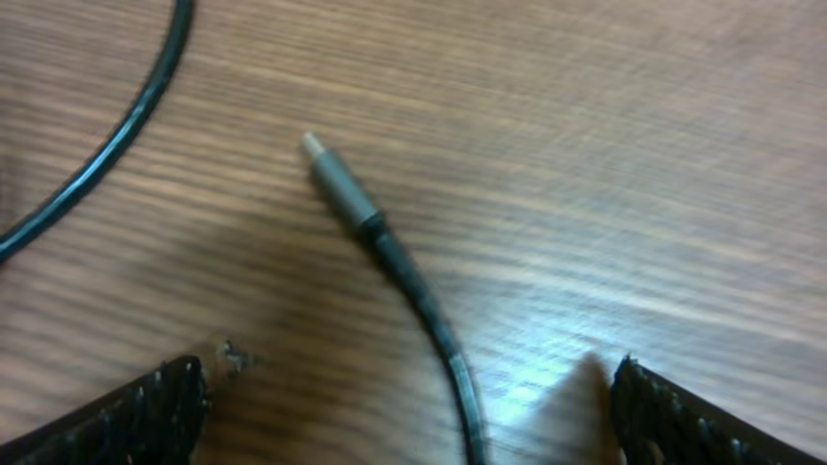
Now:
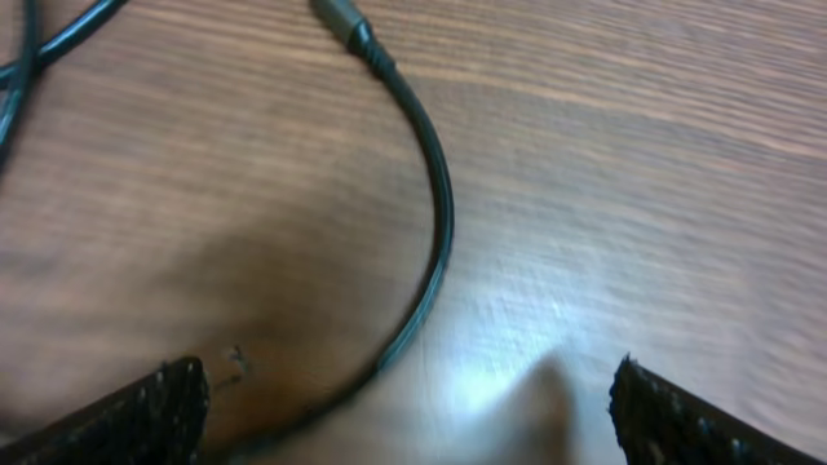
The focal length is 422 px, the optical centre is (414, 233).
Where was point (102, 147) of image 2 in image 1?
[83, 354]
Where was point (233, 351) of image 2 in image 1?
moved
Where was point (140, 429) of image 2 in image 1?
on the gripper
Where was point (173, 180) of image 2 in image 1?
hidden
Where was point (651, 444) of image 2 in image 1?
on the gripper
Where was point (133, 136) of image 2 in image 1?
[120, 339]
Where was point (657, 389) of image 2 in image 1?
on the gripper
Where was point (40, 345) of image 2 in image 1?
out of view
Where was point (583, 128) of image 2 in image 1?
[678, 345]
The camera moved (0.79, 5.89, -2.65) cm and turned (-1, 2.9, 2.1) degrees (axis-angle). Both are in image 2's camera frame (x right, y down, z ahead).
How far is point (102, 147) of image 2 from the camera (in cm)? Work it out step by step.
Match in image 1: (83, 354)
Lens distortion: small
Corrected for the turn = (83, 354) rotated by (1, -2.9, -2.1) degrees = (54, 364)
Disparity in y = 364 - 147 = 217 px
Pixels from centre = 364 - 233 = 131 px
Depth = (focal length × move down - pixels from centre × move ahead) / disparity = (422 × 5.89 - 131 × (-2.65)) / 217 = (2485.58 - (-347.15)) / 217 = 2832.73 / 217 = 13.1 cm
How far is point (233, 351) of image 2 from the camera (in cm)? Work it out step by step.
Match in image 1: it moved, so can't triangulate
Depth by eye ≈ 11.5 cm
